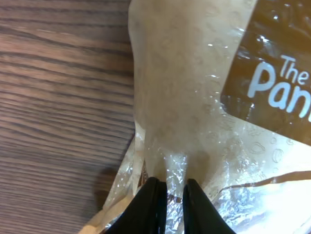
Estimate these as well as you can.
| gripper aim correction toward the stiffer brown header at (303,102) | right by 0.051 m, then up by 0.037 m |
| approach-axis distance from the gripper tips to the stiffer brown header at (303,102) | 0.007 m |
